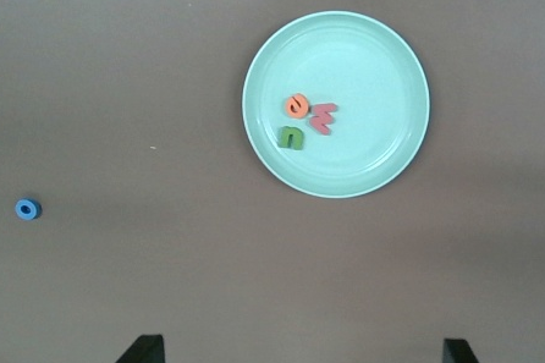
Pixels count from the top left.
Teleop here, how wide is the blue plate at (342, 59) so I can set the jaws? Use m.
0.198m

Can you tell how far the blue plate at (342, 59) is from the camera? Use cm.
50.7cm

